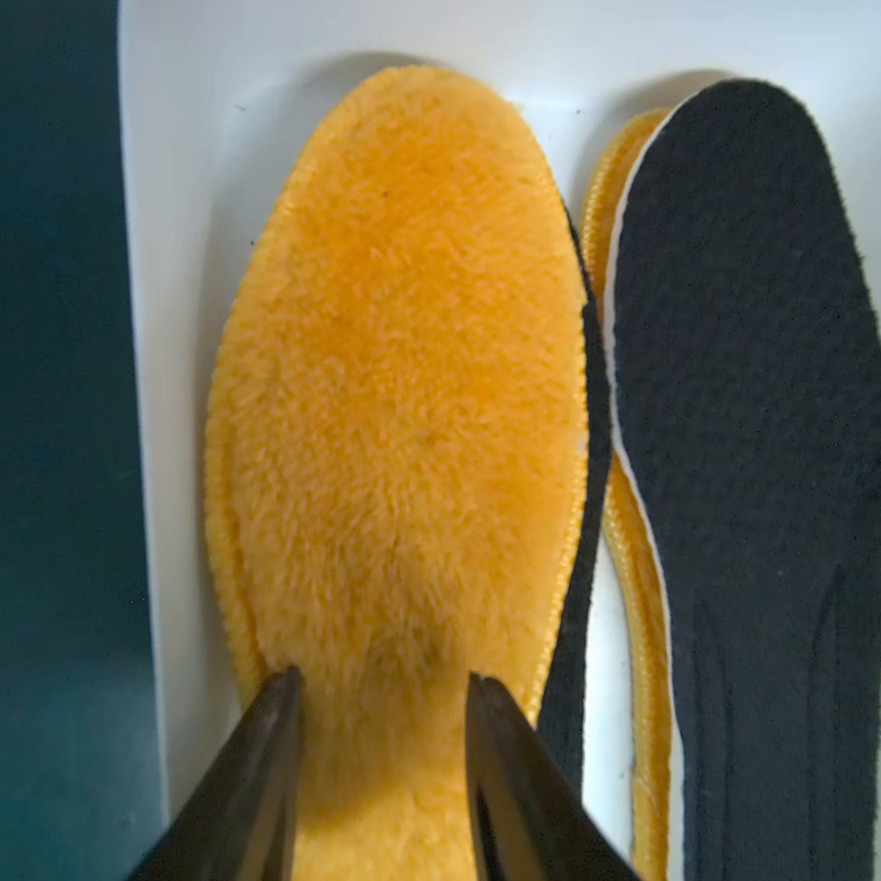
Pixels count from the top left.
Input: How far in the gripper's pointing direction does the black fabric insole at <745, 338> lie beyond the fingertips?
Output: around 5.5 cm
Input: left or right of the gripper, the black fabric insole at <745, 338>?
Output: right
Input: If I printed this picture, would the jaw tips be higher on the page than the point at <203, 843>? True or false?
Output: true
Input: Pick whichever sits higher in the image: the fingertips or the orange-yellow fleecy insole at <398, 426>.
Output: the orange-yellow fleecy insole at <398, 426>
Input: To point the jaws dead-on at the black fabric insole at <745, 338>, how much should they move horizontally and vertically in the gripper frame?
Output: right by 8.7 cm, then up by 5.2 cm
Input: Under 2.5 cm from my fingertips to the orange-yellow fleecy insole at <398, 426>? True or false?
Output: false
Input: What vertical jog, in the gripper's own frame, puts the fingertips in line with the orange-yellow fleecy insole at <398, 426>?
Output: up by 4.5 cm
